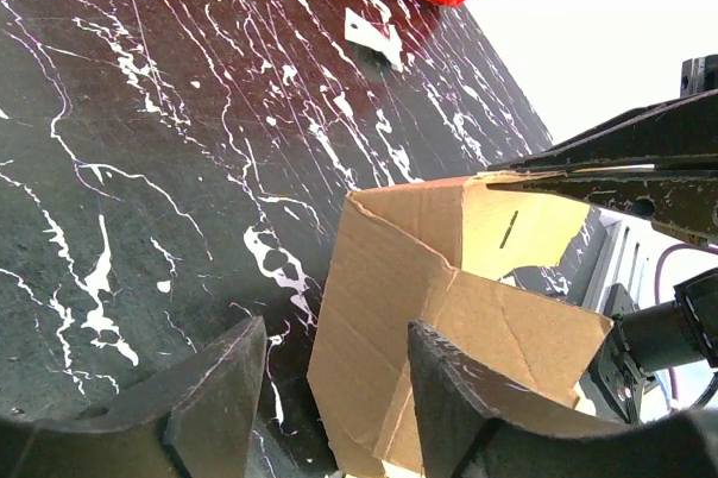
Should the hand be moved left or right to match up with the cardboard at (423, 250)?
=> right
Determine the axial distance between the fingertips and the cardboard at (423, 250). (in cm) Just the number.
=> 2.1
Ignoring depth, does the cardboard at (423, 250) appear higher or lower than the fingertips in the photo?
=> higher
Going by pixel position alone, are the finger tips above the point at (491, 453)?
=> yes
